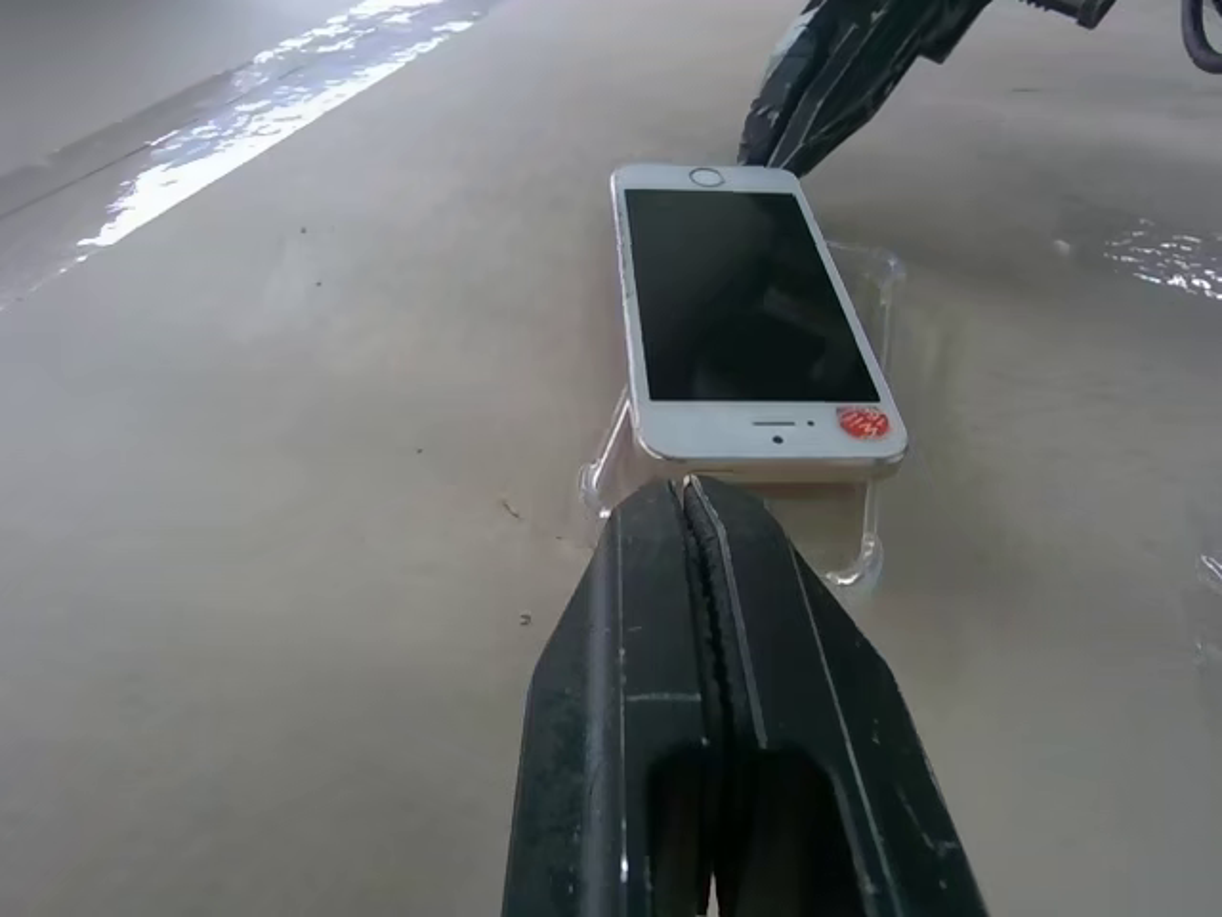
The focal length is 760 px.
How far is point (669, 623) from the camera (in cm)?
6.7
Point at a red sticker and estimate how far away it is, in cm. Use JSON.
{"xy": [860, 421], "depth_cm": 15.4}
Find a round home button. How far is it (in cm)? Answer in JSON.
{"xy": [707, 176], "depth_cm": 21.1}
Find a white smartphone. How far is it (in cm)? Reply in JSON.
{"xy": [778, 377], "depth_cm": 16.2}
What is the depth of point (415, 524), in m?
0.149
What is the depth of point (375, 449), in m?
0.162
